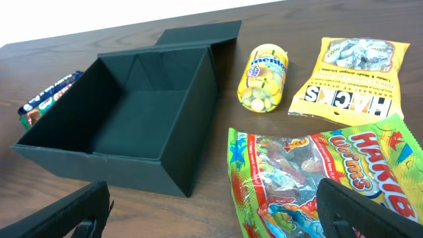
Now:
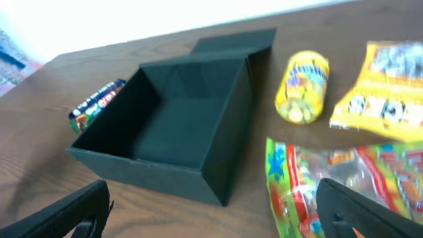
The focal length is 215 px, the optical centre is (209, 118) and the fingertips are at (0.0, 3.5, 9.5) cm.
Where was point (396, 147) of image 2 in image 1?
[344, 132]
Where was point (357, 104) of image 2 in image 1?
[312, 93]
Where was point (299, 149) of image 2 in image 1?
[259, 136]
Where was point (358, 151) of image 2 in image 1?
[312, 136]
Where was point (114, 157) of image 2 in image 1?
[67, 151]
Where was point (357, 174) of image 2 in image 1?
[311, 157]
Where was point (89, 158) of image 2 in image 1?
[39, 155]
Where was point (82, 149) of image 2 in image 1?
[31, 145]
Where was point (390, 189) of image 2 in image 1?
[338, 169]
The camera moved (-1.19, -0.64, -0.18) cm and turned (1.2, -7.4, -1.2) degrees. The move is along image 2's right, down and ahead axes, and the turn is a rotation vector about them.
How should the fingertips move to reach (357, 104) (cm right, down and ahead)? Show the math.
Match in image 1: (312, 93)
Lens distortion: small
Corrected for the turn = (312, 93) rotated by (-1.2, 7.4, 1.2) degrees = (349, 98)
Parallax in x = 349 - 357 = -8 px, too small to triangulate
Depth by eye ≈ 25.1 cm
Right of the camera = (x - centre x) × depth / focal length = (357 - 209) × 25.1 / 215 = 17.3 cm
Down from the camera = (y - centre y) × depth / focal length = (104 - 118) × 25.1 / 215 = -1.6 cm
From the fingertips = (right, down, depth) - fingertips = (17.3, -1.6, 25.1) - (0.0, 3.5, 9.5) = (17.3, -5.1, 15.6) cm
Would the fingertips close on that exact spot? no
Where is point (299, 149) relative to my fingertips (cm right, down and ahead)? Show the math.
Match in image 1: (259, 136)
Lens distortion: small
Corrected for the turn = (259, 136) rotated by (-1.2, 7.4, 1.2) degrees = (289, 143)
Parallax in x = 289 - 299 = -10 px
Pixels from centre = 289 - 209 = 80 px
Depth = (focal length × move right - pixels from centre × move ahead) / parallax = (215 × (-1.19) - 80 × (-0.18)) / (-10) = (-255.85 - (-14.4)) / (-10) = -241.45 / (-10) = 24.1 cm
Right of the camera = (x - centre x) × depth / focal length = (299 - 209) × 24.1 / 215 = 10.1 cm
Down from the camera = (y - centre y) × depth / focal length = (149 - 118) × 24.1 / 215 = 3.5 cm
From the fingertips = (right, down, depth) - fingertips = (10.1, 3.5, 24.1) - (0.0, 3.5, 9.5) = (10.1, 0.0, 14.6) cm
Would the fingertips close on that exact spot? no
